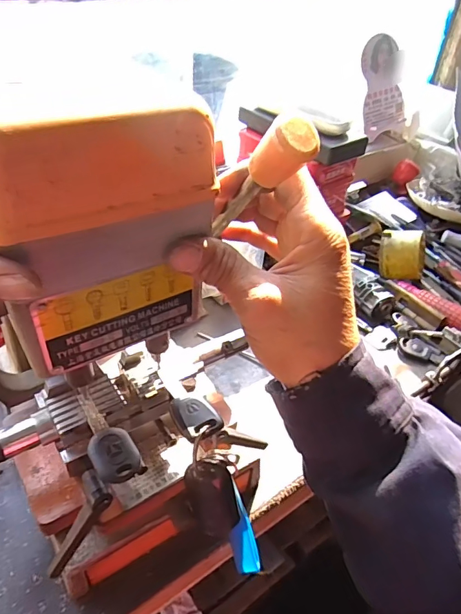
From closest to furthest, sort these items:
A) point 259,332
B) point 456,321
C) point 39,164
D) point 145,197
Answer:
1. point 39,164
2. point 145,197
3. point 259,332
4. point 456,321

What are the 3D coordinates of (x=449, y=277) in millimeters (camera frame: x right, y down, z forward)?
(282, -39, 570)

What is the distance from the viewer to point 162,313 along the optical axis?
0.850ft

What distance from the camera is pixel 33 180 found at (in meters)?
0.168

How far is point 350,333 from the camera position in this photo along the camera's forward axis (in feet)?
0.763

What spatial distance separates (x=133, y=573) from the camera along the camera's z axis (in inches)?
12.23

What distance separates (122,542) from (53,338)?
0.504 feet

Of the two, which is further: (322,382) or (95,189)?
(322,382)

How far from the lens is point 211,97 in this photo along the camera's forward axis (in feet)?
1.853

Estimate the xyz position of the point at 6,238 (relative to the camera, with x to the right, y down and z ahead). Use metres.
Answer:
(-0.088, -0.027, 0.173)

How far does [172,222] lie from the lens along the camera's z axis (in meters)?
0.217

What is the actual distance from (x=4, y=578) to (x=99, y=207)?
269 mm

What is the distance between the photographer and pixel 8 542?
0.316m

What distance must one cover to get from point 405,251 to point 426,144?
27.5 centimetres

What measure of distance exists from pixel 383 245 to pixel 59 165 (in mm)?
467

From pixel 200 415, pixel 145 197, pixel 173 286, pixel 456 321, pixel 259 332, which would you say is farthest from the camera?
pixel 456 321

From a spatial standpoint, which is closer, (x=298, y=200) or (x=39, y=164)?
(x=39, y=164)

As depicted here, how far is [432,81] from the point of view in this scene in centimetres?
75.1

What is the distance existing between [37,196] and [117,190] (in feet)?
0.110

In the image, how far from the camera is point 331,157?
0.522 meters

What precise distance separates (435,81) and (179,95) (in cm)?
47.9

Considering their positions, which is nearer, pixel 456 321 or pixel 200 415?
pixel 200 415

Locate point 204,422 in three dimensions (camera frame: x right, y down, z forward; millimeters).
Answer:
(-16, 72, 278)
